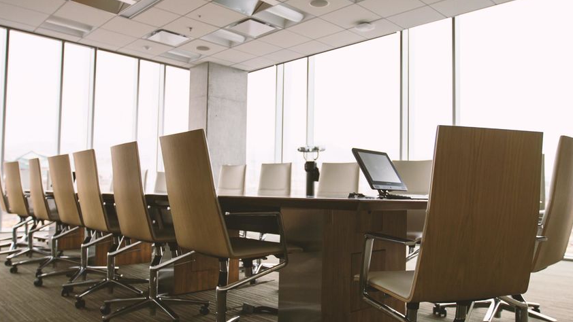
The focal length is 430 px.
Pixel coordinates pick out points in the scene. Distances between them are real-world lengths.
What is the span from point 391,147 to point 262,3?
300cm

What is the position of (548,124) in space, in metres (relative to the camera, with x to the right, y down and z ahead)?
(3.53, -0.48, 5.81)

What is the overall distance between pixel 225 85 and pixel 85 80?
8.75 feet

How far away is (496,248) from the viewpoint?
4.71 ft

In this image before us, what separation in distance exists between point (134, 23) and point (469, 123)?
5.36m

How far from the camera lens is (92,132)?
27.4ft

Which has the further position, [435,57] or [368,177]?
[435,57]

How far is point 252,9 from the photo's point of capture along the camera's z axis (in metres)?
6.55

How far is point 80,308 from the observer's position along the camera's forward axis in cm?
307

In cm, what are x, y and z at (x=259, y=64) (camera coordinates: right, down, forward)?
(-54, -197, 909)

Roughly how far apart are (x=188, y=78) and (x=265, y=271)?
8.00 meters

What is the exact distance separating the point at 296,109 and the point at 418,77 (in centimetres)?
264

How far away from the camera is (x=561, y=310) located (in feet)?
10.4

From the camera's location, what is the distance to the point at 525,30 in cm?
609

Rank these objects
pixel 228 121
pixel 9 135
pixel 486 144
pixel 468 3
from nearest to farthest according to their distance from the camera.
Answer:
pixel 486 144
pixel 468 3
pixel 9 135
pixel 228 121

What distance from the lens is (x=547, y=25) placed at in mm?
5934

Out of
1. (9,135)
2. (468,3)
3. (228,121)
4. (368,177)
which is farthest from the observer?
(228,121)

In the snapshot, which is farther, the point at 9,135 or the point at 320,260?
the point at 9,135

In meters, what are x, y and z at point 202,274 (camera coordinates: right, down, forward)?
(-0.72, 0.99, 3.70)

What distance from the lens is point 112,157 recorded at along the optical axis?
282 centimetres

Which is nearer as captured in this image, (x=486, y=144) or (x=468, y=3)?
(x=486, y=144)

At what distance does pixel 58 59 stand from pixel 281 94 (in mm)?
4192

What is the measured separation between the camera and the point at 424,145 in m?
6.69
